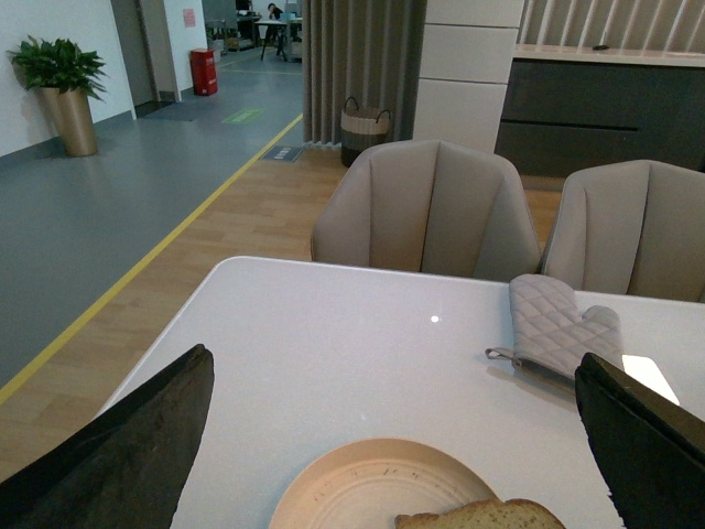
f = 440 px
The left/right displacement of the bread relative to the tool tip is 4.5 inches to the right.
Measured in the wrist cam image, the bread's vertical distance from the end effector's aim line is 12.4 inches down.
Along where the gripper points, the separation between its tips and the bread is 6.0 inches.
